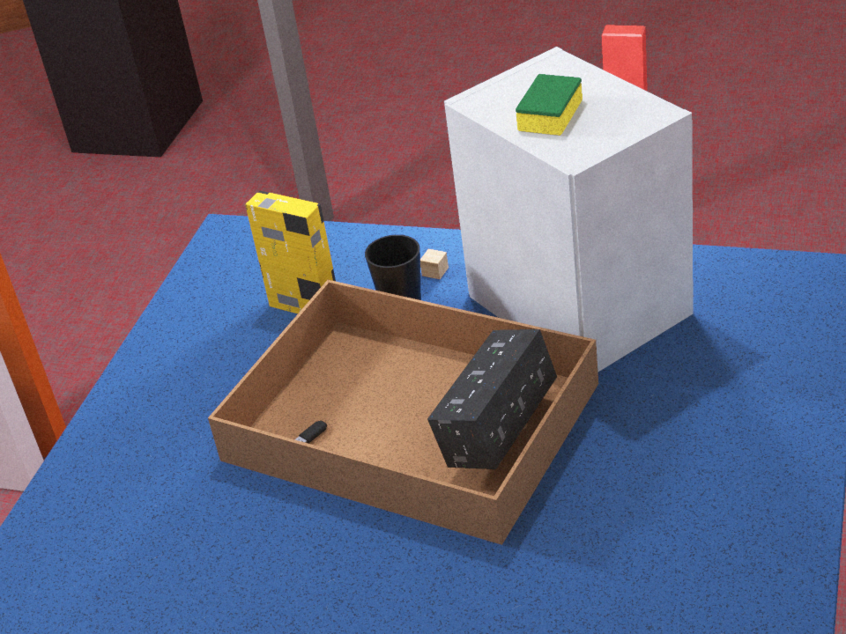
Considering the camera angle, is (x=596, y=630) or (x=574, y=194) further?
(x=574, y=194)

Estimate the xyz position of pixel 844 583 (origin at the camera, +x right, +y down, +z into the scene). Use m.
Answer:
(0.790, 0.499, 2.679)

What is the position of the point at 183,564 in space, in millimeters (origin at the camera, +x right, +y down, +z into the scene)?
(-285, 296, 1703)

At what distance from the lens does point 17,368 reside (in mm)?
3053

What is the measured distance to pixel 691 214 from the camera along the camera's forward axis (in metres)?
1.849

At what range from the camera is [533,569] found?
1.632 metres

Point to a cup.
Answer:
(396, 265)

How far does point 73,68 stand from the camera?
160.53 inches

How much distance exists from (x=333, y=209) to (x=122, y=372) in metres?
1.919

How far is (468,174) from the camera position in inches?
74.06

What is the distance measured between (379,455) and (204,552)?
0.250 metres

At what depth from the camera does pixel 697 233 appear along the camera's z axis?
141.33 inches

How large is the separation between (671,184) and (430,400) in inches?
16.39

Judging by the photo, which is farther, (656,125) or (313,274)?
(313,274)

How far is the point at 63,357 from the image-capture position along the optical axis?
3511mm

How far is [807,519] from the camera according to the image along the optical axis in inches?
64.55

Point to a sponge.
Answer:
(549, 104)

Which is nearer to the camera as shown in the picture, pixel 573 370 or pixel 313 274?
pixel 573 370

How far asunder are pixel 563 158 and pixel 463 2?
10.361 ft
